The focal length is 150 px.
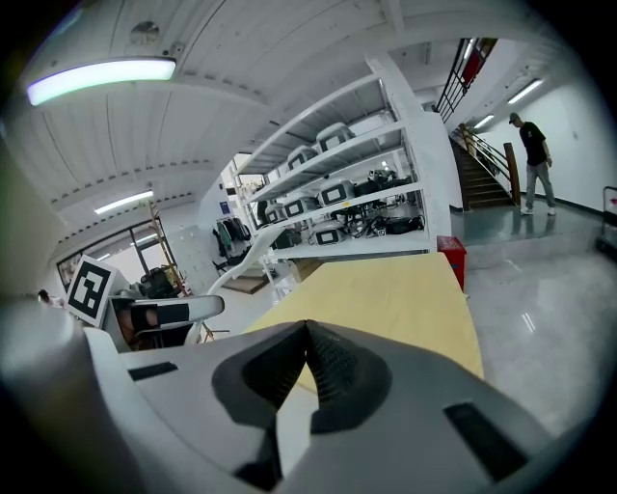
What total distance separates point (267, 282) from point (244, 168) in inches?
80.65

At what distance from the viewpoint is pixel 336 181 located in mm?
1238

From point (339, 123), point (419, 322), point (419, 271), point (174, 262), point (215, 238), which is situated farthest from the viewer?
point (215, 238)

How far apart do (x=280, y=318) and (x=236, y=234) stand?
4679 mm

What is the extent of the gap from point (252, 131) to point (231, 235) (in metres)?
3.282

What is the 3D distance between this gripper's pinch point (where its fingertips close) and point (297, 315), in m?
0.372

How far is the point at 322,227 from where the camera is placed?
1.511 metres

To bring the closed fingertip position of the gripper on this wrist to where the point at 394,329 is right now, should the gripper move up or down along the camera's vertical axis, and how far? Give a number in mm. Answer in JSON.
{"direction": "down", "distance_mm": 121}

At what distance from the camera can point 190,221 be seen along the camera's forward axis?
12.290 ft

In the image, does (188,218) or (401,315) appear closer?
(401,315)

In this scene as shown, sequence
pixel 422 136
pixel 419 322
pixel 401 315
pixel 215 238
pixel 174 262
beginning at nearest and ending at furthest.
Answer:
pixel 419 322 < pixel 401 315 < pixel 422 136 < pixel 174 262 < pixel 215 238

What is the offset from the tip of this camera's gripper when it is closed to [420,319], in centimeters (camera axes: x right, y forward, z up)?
(25.9, 15.2, -10.3)

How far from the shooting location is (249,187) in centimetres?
170.9

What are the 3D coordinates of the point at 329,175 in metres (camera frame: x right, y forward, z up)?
(0.269, 1.669, 0.917)

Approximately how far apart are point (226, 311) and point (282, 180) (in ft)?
7.283

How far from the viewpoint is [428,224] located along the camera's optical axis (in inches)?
32.33

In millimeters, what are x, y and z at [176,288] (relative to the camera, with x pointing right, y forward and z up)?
(-3224, 2844, -945)

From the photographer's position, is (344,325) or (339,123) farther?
(339,123)

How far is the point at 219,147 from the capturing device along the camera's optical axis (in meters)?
2.246

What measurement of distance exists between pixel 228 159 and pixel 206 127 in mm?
876

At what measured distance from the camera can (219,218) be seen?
443.3cm

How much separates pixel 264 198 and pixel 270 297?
1.487 metres

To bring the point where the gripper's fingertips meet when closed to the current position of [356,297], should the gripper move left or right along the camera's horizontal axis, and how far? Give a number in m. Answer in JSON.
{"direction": "right", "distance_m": 0.160}

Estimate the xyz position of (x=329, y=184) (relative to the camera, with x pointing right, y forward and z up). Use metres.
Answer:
(0.203, 1.283, 0.604)

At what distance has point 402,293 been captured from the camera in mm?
367

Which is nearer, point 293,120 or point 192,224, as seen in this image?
point 293,120

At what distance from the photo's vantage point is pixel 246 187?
5.610 feet
